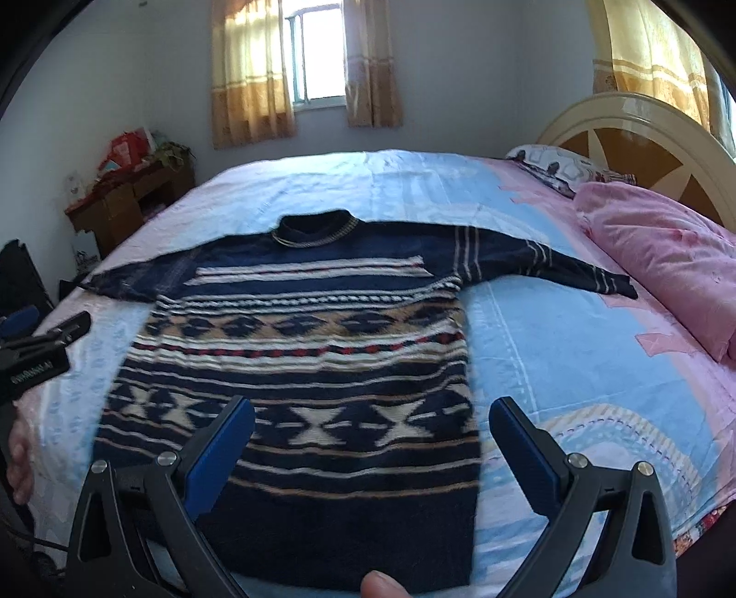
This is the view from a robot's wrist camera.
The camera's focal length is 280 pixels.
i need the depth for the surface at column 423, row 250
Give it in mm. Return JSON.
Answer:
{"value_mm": 448}
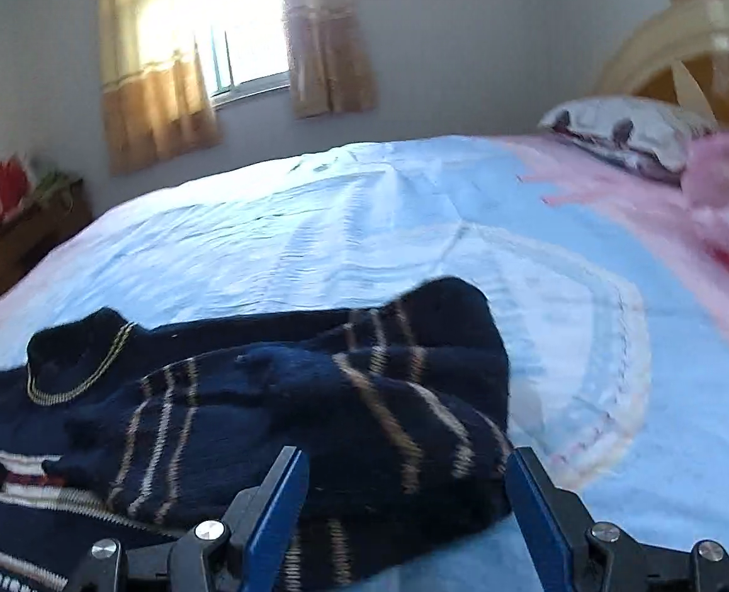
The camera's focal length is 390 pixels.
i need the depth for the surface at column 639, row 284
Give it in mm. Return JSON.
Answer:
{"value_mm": 265}
